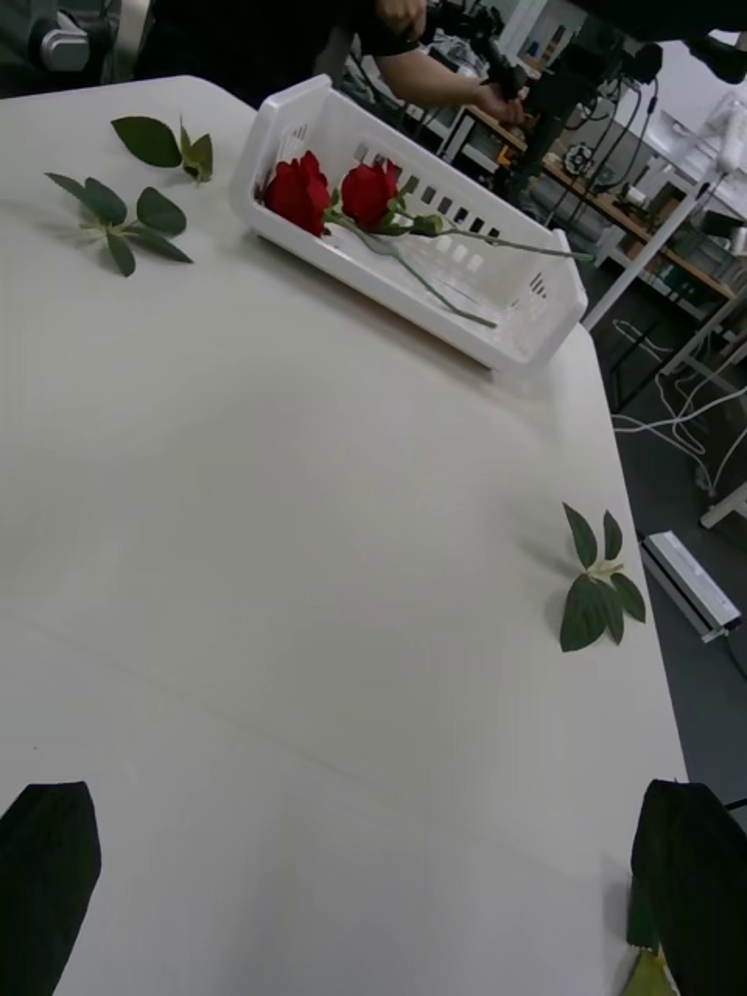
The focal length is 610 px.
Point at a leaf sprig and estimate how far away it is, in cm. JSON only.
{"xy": [603, 593], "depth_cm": 48.9}
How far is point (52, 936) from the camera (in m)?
0.086
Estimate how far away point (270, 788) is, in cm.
26.9
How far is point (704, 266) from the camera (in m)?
2.569
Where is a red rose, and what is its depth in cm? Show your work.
Position in the image: (299, 192)
Edges: (274, 176), (329, 201)
Apparent span = sqrt((329 - 274)^2 + (201 - 176)^2) = 60 px
Real span: about 5.8 cm
Distance from the camera = focal length * real span / apparent span = 610 * 5.8 / 60 = 59.0 cm
